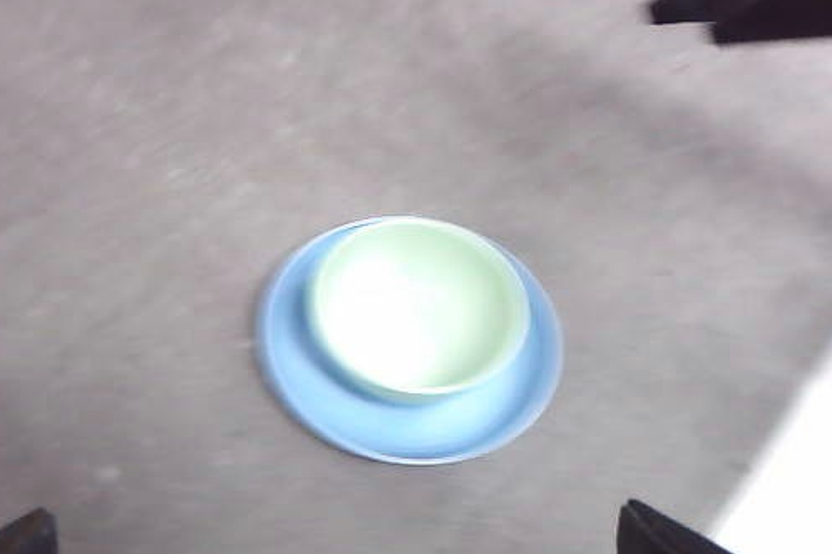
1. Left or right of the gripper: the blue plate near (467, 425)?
right
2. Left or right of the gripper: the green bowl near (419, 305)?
right
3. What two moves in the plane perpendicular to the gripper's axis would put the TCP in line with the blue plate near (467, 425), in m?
right 0.081 m and down 0.151 m
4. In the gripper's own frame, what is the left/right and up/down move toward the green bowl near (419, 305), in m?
right 0.056 m and down 0.094 m
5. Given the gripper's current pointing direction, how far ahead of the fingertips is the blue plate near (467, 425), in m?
0.338 m
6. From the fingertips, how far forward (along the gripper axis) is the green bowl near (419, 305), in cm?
41.6 cm
